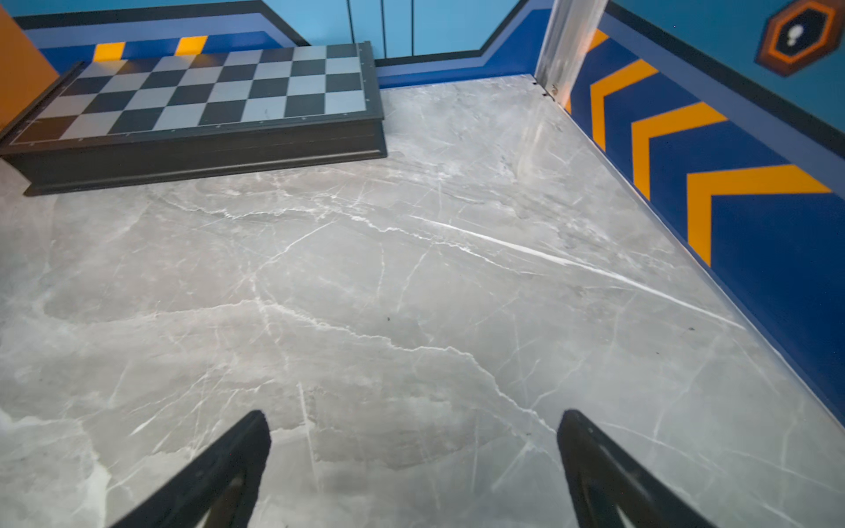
What distance is the checkered board at (205, 95) from the camera at?
It's 10.9 inches away.
by how far is the checkered board at (205, 95) above or below the gripper axis in the wrist cam image
I'd say 3.6 inches up.
